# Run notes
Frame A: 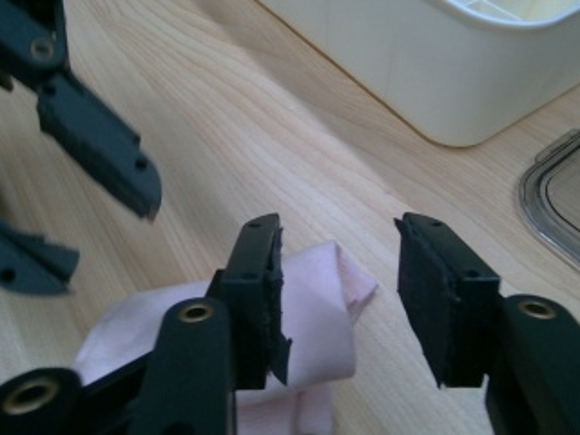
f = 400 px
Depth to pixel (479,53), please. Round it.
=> About 0.16 metres
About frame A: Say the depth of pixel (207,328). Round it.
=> About 0.06 metres
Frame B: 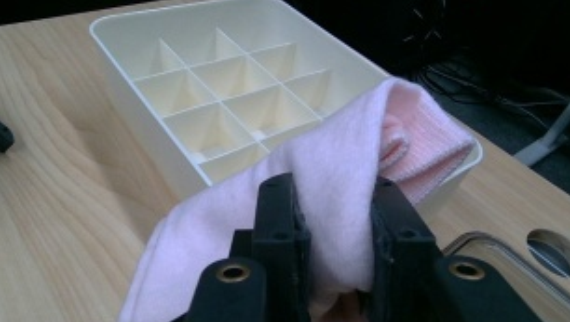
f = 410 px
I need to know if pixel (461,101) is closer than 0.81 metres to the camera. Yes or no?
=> No
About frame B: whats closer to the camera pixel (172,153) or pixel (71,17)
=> Pixel (172,153)
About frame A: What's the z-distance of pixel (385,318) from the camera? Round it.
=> About 0.16 metres
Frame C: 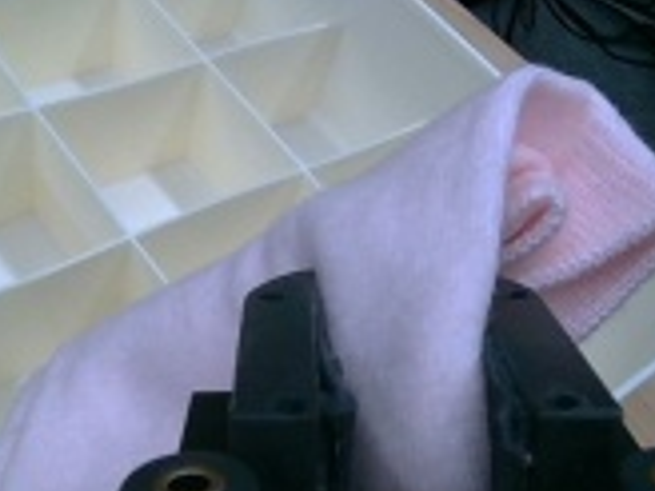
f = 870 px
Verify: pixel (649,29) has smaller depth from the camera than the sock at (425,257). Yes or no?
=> No
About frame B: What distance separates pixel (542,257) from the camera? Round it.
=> About 0.34 metres
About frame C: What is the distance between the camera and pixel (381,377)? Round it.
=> About 0.09 metres
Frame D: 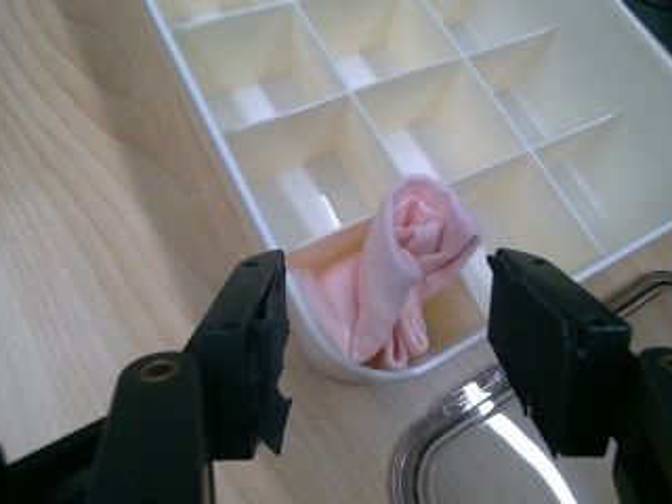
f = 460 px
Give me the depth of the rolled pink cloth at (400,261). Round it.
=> About 0.15 metres
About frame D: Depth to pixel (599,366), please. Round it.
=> About 0.07 metres
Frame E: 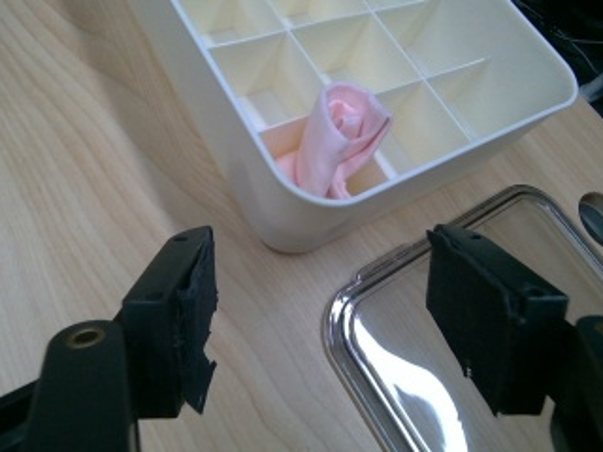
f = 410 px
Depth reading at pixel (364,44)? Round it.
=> About 0.27 metres
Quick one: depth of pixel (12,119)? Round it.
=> About 0.22 metres
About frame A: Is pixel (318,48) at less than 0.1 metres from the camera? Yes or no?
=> No
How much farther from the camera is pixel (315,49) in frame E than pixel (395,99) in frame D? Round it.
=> 0.04 metres
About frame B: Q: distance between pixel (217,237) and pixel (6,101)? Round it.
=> About 0.36 metres
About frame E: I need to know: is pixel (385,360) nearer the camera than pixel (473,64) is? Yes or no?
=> Yes
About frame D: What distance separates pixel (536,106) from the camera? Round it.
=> About 0.26 metres
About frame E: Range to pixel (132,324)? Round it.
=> About 0.07 metres
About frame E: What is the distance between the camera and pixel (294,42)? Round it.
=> About 0.23 metres
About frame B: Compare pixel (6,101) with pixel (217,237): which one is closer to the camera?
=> Pixel (217,237)
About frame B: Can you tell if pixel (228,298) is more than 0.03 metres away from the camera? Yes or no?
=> Yes
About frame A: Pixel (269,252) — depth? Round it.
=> About 0.08 metres
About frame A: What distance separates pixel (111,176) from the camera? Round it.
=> About 0.10 metres
